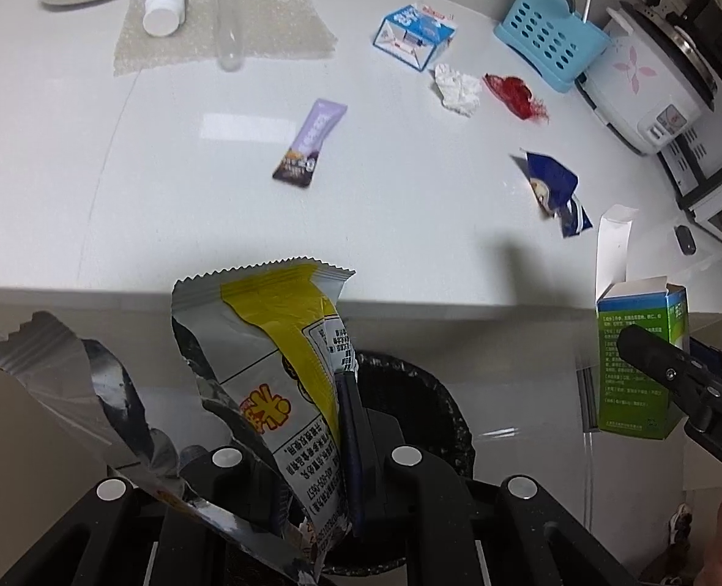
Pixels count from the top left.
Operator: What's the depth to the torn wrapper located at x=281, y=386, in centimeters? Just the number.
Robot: 8.2
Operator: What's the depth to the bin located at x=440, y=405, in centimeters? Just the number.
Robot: 46.6
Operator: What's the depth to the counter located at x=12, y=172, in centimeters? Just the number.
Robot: 18.2
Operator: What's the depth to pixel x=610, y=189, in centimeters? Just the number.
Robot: 42.0
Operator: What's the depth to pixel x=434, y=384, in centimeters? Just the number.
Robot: 46.2
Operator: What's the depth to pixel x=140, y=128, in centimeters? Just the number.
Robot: 22.9
